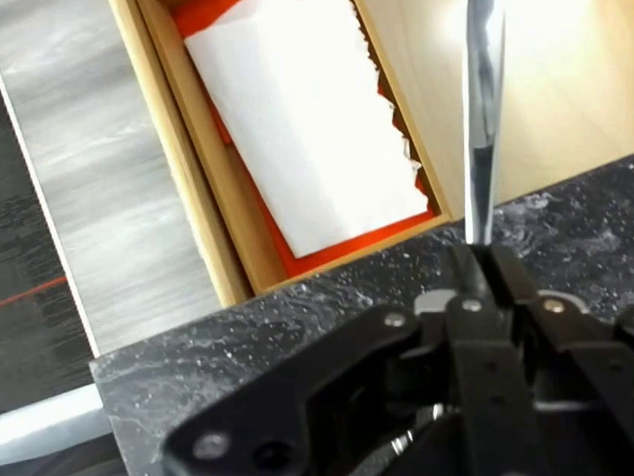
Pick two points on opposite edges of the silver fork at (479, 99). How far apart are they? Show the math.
True size ≈ 1.1 cm
Edges: (463, 99), (501, 101)
Size in pixels = √((501 − 463)² + (101 − 99)²) = 38 px
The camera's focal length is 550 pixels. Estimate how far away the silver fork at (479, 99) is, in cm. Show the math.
Distance = focal length × true size ÷ size in pixels = 550 × 1.1 ÷ 38 = 15.9 cm
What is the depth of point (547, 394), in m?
0.123
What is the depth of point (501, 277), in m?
0.151
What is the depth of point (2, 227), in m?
1.255
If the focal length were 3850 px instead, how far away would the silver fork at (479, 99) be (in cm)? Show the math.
Distance = focal length × true size ÷ size in pixels = 3850 × 1.1 ÷ 38 = 111.4 cm
